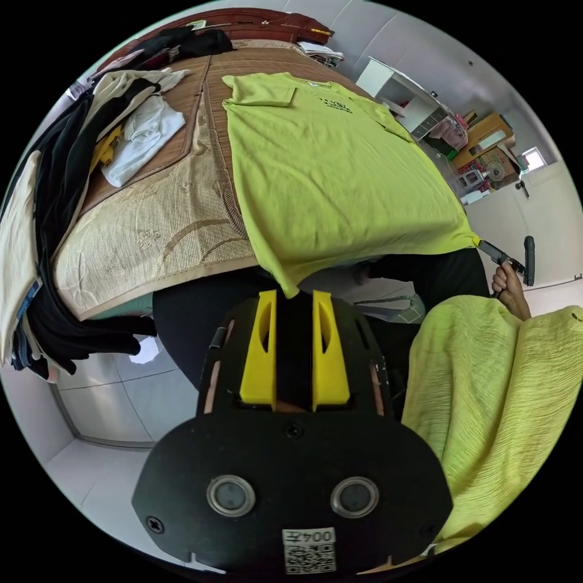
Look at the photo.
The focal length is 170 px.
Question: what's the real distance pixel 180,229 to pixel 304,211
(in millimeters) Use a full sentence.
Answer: The estimated distance from pixel 304,211 to pixel 180,229 is 136mm.

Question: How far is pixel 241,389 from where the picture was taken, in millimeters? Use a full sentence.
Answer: Relative to the camera, pixel 241,389 sits at a depth of 63mm.

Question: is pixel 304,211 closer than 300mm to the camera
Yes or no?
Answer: yes

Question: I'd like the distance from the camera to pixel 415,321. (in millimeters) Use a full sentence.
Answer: As far as I can tell, pixel 415,321 is 301mm from the camera.

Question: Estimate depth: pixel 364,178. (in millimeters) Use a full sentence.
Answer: Looking through the camera, pixel 364,178 is about 224mm away.

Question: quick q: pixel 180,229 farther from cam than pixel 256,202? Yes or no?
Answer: no

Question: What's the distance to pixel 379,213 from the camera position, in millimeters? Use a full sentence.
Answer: Along the camera's viewing axis, pixel 379,213 is 219mm out.

